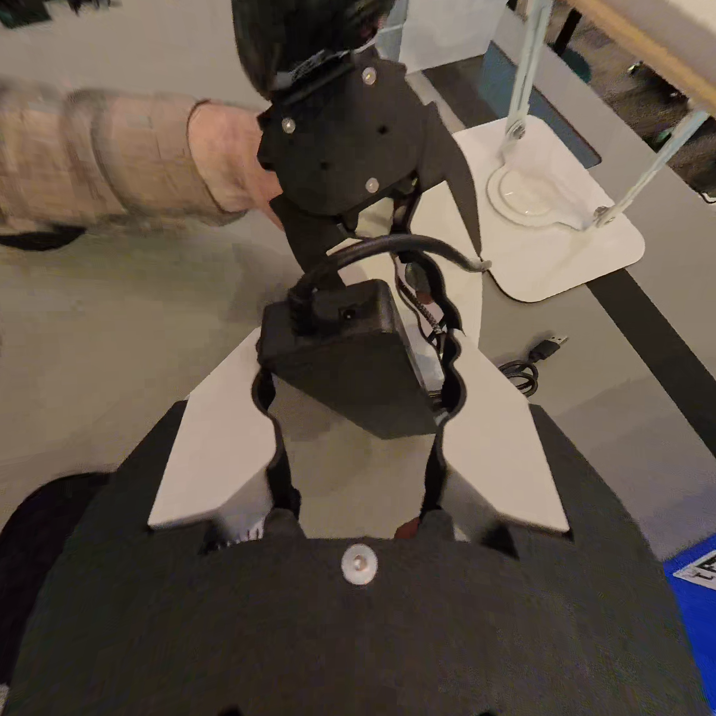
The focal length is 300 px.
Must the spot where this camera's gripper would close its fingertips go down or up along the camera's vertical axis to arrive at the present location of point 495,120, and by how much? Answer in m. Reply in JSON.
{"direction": "up", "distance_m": 0.271}

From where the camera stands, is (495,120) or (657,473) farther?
(495,120)

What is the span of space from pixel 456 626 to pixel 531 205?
1.231 ft

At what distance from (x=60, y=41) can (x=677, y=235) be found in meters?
0.802

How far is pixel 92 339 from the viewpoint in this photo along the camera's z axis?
0.901 feet

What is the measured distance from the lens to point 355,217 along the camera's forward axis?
142 mm

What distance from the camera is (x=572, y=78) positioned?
39.2 cm

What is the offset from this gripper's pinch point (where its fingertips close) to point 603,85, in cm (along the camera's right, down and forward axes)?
(120.8, -132.7, 132.5)

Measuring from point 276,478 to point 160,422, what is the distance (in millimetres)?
37

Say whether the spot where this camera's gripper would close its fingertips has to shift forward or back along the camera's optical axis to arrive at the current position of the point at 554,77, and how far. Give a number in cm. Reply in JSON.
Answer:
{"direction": "forward", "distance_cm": 24.0}

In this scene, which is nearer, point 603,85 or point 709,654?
point 709,654

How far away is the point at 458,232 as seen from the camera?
0.148m

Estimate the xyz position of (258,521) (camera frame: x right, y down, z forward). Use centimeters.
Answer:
(-2.3, 3.8, 7.0)

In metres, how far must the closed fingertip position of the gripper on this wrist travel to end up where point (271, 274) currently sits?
0.183

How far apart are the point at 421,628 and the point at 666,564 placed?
30.3 cm

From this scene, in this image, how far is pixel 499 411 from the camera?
3.39 inches

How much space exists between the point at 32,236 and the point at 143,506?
15.38 inches

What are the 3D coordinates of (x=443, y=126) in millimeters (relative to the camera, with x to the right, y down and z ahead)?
(39, -107, 138)

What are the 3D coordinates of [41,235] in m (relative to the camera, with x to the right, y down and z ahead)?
(-0.311, -0.121, 0.296)

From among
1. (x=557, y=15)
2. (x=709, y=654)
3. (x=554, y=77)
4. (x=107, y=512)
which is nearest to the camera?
(x=107, y=512)

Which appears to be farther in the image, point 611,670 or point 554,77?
point 554,77

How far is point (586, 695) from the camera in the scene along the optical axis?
0.124 feet

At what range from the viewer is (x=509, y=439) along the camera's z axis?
3.03 inches

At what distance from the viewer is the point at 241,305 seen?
0.287 m

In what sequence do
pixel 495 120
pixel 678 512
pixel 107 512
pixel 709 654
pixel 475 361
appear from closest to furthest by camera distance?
pixel 107 512 → pixel 475 361 → pixel 709 654 → pixel 678 512 → pixel 495 120

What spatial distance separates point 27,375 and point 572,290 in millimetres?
507

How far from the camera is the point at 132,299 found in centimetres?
28.7
